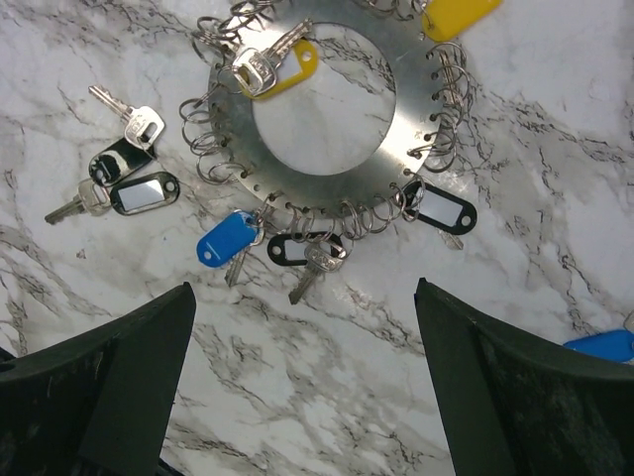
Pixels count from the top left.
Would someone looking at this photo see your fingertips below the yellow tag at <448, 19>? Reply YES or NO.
YES.
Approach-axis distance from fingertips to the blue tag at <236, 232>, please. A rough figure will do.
Looks like 9cm.
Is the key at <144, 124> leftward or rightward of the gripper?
I'm going with left.
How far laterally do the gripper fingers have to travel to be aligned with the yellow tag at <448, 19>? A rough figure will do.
Approximately 8cm right.
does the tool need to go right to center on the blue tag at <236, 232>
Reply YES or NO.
NO
